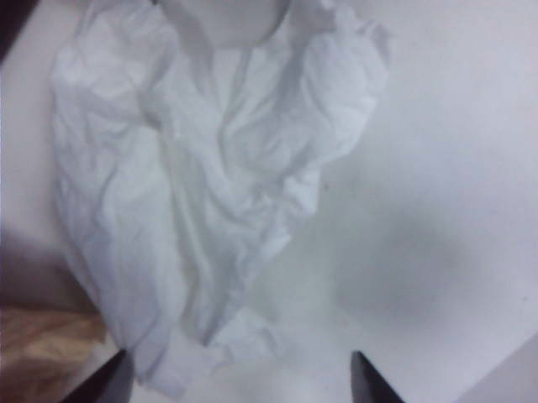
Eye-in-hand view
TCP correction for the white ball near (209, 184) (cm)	left: 1.1 and up: 2.9
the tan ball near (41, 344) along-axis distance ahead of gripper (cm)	1.9
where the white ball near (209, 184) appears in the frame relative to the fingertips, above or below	above
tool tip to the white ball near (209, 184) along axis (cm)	3.7
